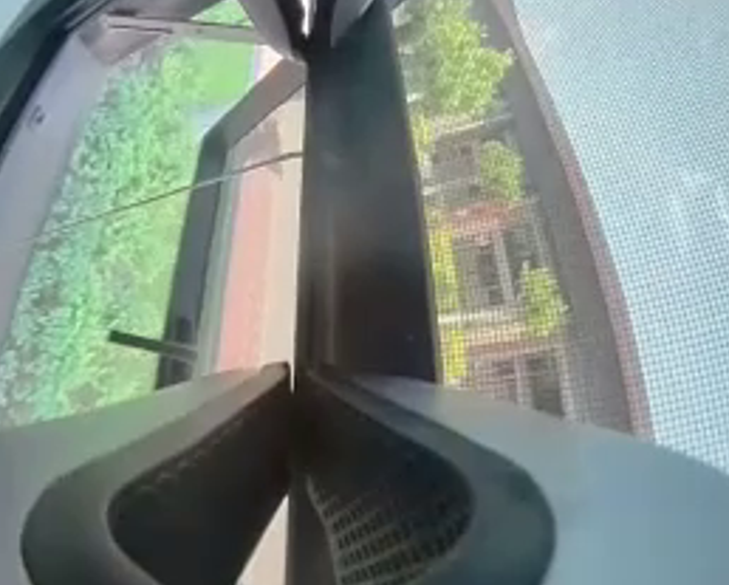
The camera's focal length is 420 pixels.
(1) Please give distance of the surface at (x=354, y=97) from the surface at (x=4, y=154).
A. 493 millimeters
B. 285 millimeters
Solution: A
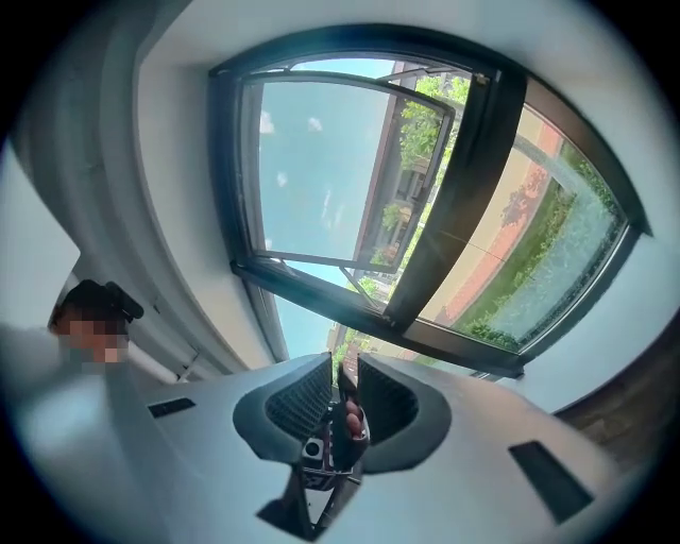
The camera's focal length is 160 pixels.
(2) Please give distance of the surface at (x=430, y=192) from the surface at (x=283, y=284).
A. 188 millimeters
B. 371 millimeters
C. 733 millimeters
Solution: C
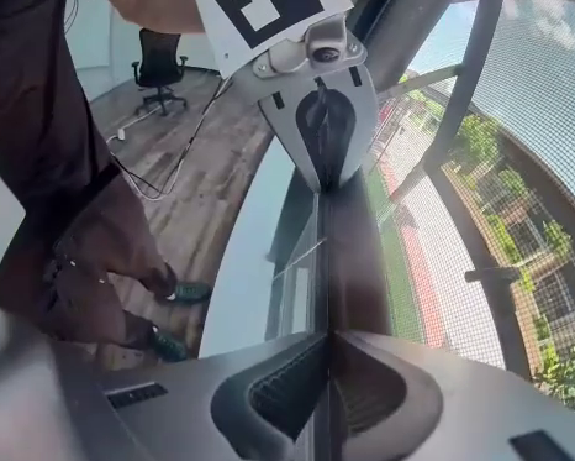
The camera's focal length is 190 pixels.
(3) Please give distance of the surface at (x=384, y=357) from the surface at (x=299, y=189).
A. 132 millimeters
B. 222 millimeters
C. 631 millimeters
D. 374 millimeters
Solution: C
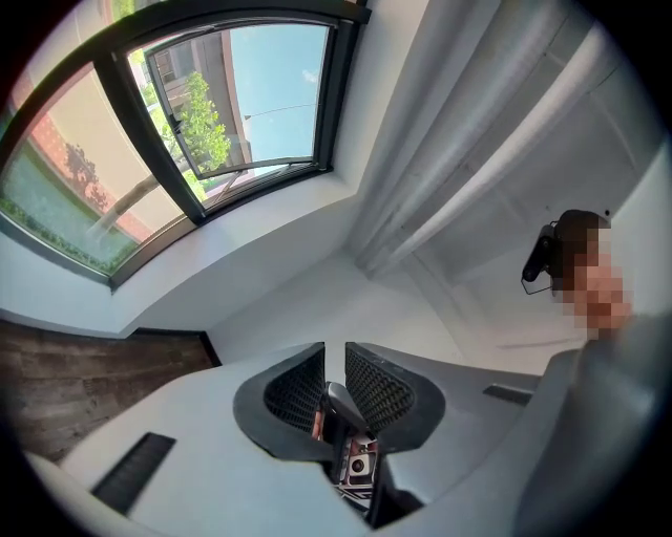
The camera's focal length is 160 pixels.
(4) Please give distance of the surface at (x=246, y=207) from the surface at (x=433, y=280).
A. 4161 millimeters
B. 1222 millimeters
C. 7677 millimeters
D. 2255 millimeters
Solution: D
